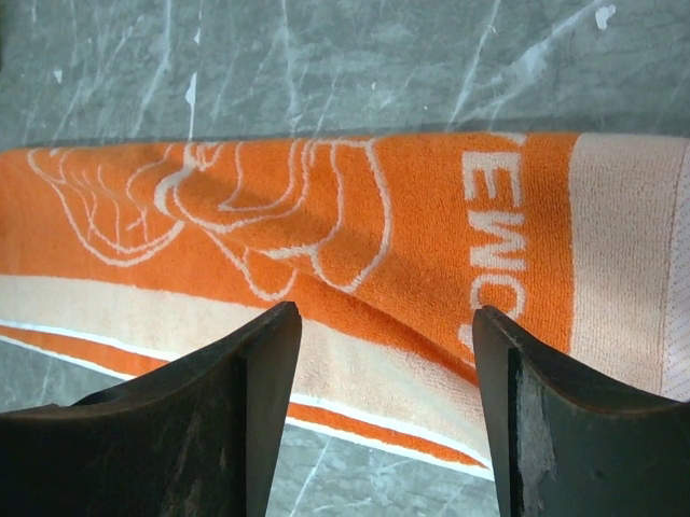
* **jaw tips to the towel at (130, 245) forward along the gripper's pointing direction (cm):** 14.4
* **sideways offset of the towel from fingertips (cm; count left as positive):** 19.6
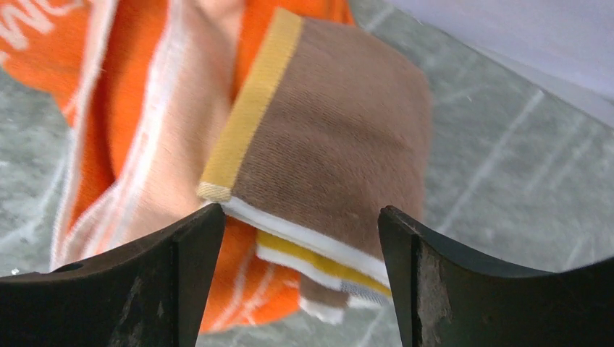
* **jaw tips to the orange towel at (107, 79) forward along the gripper's pointing direction (cm):** 6.6
* **sideways offset of the cloth at (318, 158) from fingertips (cm; use signs: + is left):** -0.9
